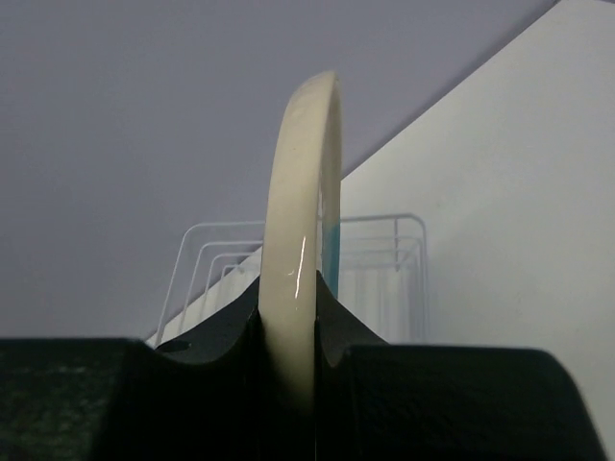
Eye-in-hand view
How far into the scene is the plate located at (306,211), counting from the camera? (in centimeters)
It's 10.0 cm away.
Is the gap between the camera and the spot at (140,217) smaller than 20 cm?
no
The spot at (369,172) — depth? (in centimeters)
Around 61.6 cm.
